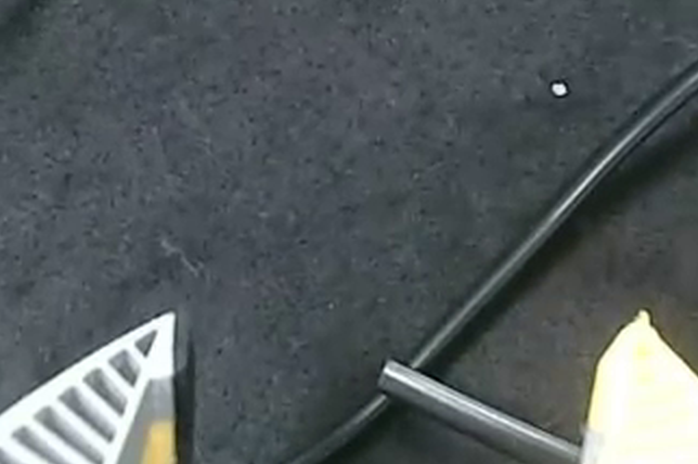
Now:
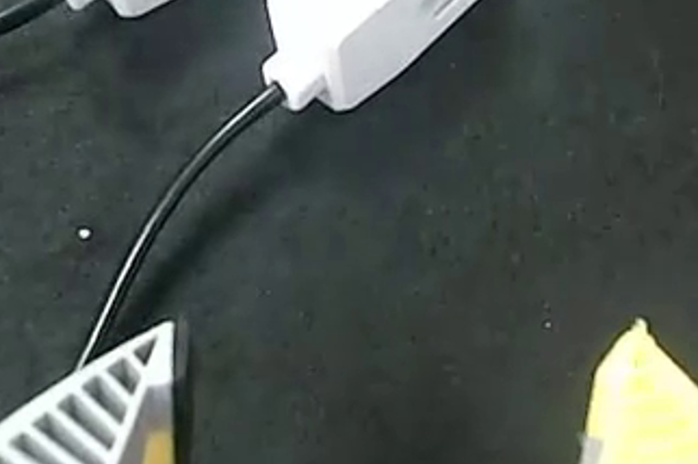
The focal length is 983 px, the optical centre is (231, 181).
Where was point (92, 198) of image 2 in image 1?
[572, 50]
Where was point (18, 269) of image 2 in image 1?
[464, 111]
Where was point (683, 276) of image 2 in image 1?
out of view
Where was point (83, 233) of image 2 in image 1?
[558, 88]
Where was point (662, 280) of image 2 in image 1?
out of view
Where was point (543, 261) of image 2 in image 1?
out of view
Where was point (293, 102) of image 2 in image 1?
out of view
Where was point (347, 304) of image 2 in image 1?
out of view
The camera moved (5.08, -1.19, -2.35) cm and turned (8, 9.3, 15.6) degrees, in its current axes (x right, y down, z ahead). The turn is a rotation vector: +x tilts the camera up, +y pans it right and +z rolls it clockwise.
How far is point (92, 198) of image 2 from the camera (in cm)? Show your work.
Match in image 1: (572, 50)
Lens distortion: small
With the camera's turn undone = (572, 50) rotated by (-8, -9.3, -15.6) degrees = (373, 128)
Disparity in x = 373 − 92 = 281 px
Pixels from centre = 373 − 231 = 142 px
Depth = (focal length × move right − pixels from centre × move ahead) ÷ disparity = (983 × 5.08 − 142 × (-2.35)) ÷ 281 = (4993.64 − (-333.7)) ÷ 281 = 5327.34 ÷ 281 = 19.0 cm
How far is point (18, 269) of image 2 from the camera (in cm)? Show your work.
Match in image 1: (464, 111)
Lens distortion: small
With the camera's turn undone = (464, 111) rotated by (-8, -9.3, -15.6) degrees = (293, 210)
Disparity in x = 293 − 18 = 275 px
Pixels from centre = 293 − 231 = 62 px
Depth = (focal length × move right − pixels from centre × move ahead) ÷ disparity = (983 × 5.08 − 62 × (-2.35)) ÷ 275 = (4993.64 − (-145.7)) ÷ 275 = 5139.34 ÷ 275 = 18.7 cm
